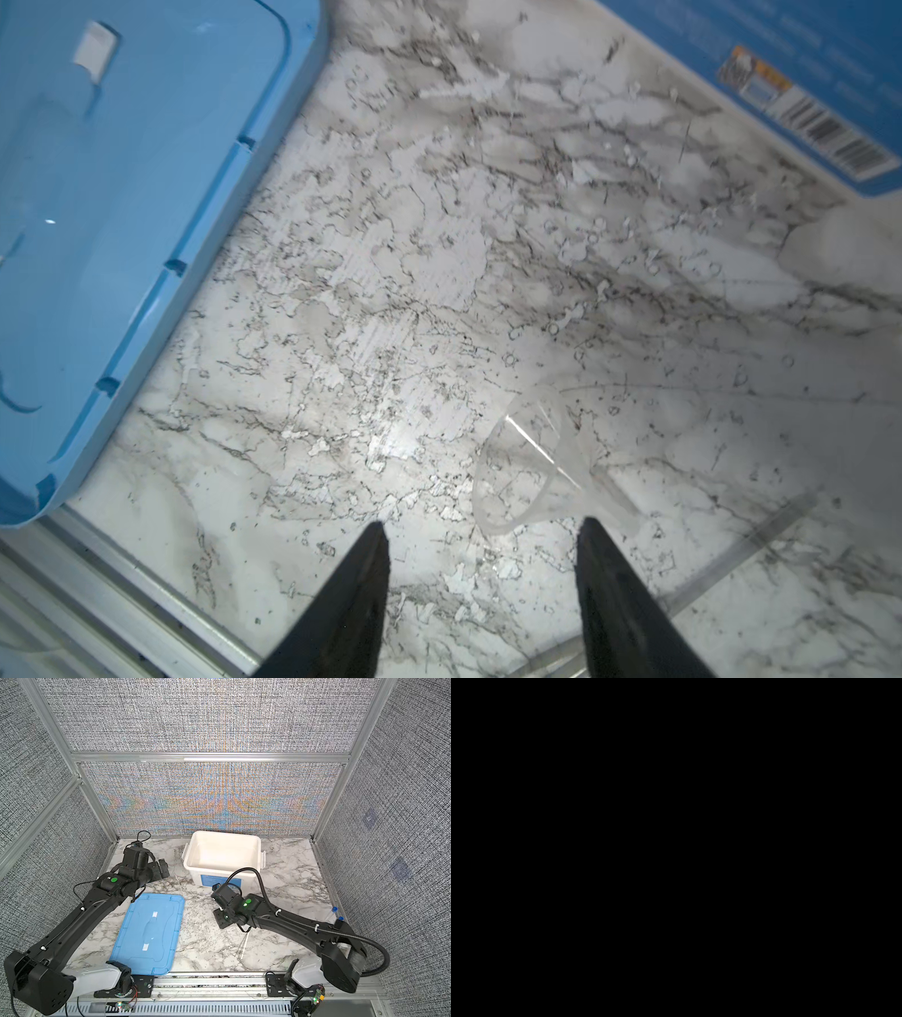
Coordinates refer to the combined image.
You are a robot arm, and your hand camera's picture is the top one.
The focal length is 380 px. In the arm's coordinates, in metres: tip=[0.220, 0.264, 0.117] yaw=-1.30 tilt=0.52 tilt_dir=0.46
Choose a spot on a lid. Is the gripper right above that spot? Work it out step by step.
Lid: at (96, 237)
Spot straight below the gripper: (495, 442)
Gap right in the picture ≈ -0.225 m
Gap up in the picture ≈ 0.106 m
Picture right, in the arm's axes = (cos(yaw), sin(yaw)) = (cos(-1.30), sin(-1.30)) = (0.267, -0.964)
Picture up, in the arm's axes = (-sin(yaw), cos(yaw)) = (0.964, 0.267)
Move = gap right × picture right + gap up × picture up = -0.225 × (0.267, -0.964) + 0.106 × (0.964, 0.267) = (0.042, 0.245) m
Target = tip + move = (0.220, 0.264) + (0.042, 0.245) = (0.262, 0.509) m
Length of the move = √(0.042² + 0.245²) = 0.249 m
Lined up (within 0.02 m)? 0.249 ≥ 0.02, so no
